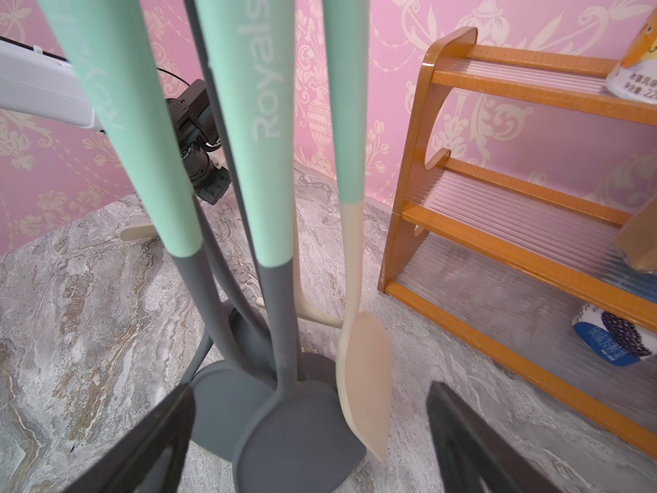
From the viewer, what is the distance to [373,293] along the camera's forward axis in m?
0.440

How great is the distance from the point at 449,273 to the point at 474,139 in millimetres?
197

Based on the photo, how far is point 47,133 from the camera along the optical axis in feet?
1.652

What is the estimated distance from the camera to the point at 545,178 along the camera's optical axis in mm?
407

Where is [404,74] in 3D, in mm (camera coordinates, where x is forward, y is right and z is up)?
(452, 121, 260)

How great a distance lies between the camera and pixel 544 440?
0.321 m

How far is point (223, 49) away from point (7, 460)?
18.91 inches

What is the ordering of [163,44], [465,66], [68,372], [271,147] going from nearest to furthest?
[271,147], [465,66], [68,372], [163,44]

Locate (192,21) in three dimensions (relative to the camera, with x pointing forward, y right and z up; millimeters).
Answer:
(50, -26, 40)

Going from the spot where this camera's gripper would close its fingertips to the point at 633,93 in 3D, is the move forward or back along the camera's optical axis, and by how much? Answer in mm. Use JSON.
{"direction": "forward", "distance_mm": 97}

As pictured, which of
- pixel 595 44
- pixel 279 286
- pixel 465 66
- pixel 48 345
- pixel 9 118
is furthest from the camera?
pixel 9 118

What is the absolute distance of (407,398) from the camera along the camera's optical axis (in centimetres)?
34.4

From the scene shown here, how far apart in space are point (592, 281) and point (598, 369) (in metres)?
0.178

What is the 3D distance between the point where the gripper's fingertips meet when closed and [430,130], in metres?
0.266

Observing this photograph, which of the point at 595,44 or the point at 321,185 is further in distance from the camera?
the point at 321,185

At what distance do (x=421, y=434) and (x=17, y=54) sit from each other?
0.532 metres

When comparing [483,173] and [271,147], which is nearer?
[271,147]

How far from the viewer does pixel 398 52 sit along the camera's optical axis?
0.441 meters

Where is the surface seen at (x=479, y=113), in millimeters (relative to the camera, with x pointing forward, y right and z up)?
(414, 216, 180)

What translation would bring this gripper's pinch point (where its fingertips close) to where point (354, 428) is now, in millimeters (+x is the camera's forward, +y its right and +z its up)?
(88, 23, -61)

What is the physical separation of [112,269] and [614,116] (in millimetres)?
636

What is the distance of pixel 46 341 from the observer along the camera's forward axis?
1.218 feet

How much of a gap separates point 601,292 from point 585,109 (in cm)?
15.1

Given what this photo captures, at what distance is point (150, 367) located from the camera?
0.354m

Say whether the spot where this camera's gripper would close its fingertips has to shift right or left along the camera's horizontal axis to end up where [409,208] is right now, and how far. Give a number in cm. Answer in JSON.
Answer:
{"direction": "right", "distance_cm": 9.8}

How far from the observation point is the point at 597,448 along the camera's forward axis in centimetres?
31.9

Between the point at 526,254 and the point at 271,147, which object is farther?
the point at 526,254
